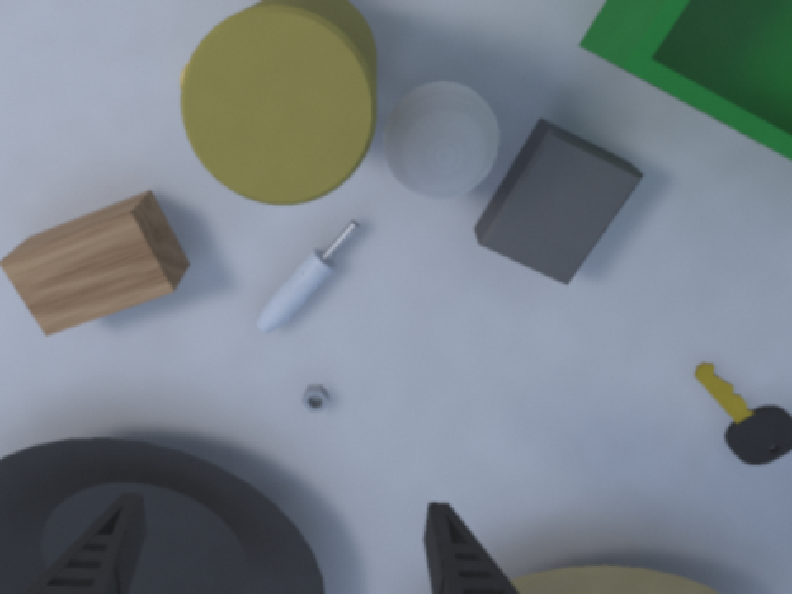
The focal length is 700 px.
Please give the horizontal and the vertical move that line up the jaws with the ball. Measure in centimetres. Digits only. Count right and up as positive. [4.2, 6.0]
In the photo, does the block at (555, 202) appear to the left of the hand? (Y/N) N.
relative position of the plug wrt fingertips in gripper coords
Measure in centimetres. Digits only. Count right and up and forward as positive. [0.0, 0.0, 11.5]
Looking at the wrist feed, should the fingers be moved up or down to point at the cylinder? up
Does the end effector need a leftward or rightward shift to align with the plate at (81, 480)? left
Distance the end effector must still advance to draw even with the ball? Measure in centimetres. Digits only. 8.7
